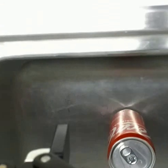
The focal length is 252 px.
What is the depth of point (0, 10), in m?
0.251
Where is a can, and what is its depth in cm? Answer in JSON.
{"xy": [126, 129], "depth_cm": 30.5}
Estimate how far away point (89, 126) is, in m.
0.390
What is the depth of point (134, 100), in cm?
37.2
